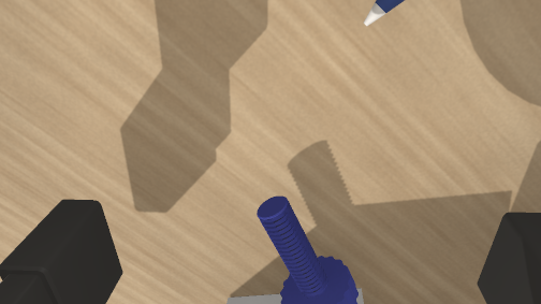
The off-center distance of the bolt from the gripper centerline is 0.4 cm right.
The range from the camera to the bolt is 8.7 cm.
